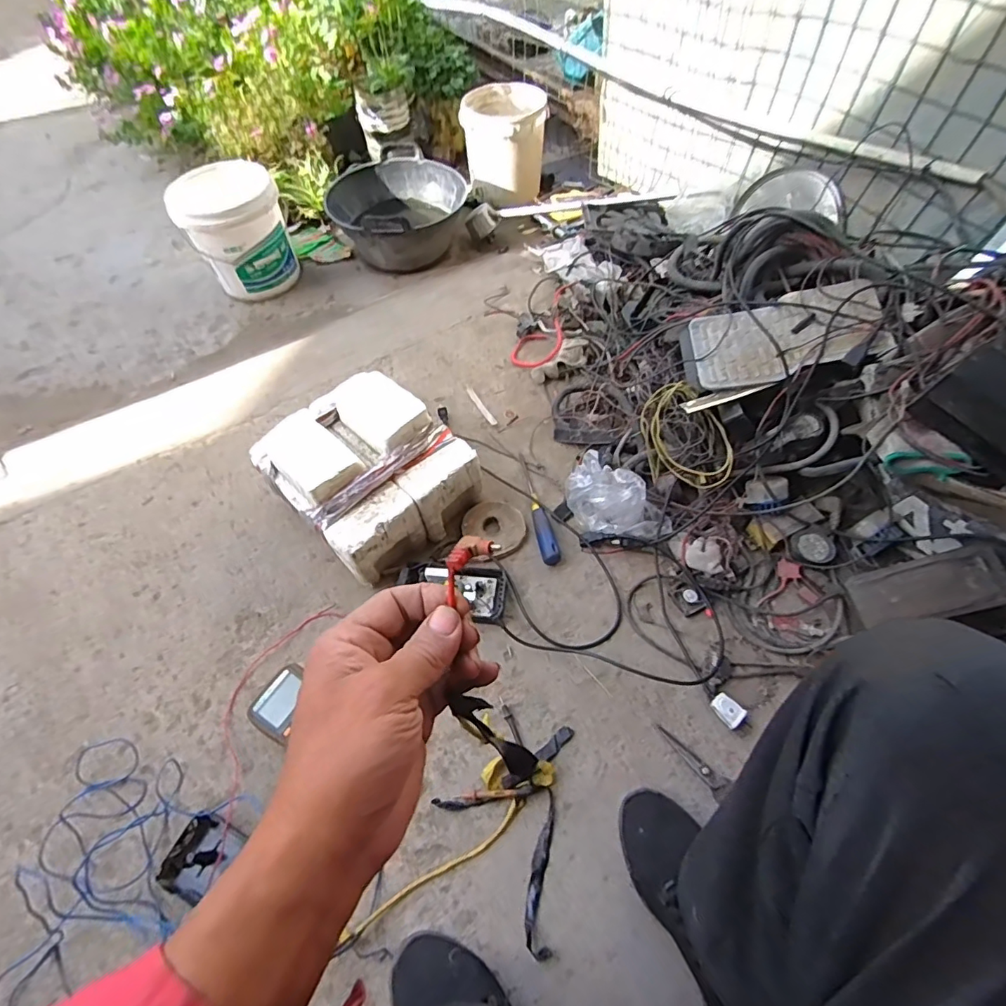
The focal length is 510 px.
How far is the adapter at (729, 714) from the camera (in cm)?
69.4
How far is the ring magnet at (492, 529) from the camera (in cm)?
86.9
